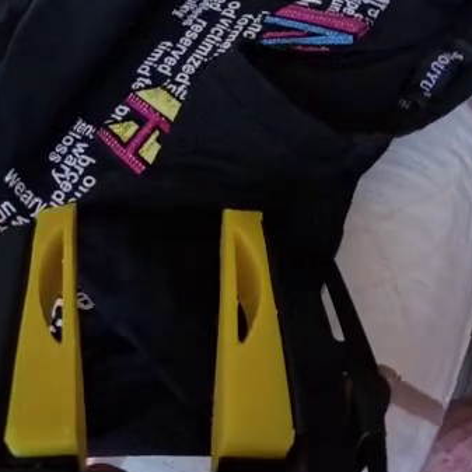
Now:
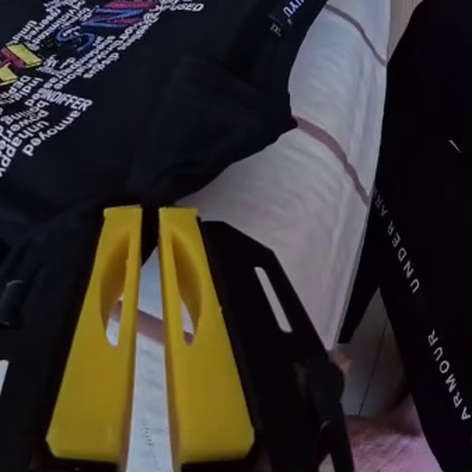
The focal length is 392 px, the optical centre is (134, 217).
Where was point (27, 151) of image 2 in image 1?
moved
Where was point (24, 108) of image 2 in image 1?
moved
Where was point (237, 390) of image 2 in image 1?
on the gripper
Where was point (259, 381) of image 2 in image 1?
on the gripper
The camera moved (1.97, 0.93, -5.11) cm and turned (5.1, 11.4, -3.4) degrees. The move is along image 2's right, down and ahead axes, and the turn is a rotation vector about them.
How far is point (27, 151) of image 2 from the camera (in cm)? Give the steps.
Match in image 1: it moved, so can't triangulate
Estimated depth: about 31.2 cm
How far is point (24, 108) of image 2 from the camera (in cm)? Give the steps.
Match in image 1: it moved, so can't triangulate
Estimated depth: about 34.0 cm
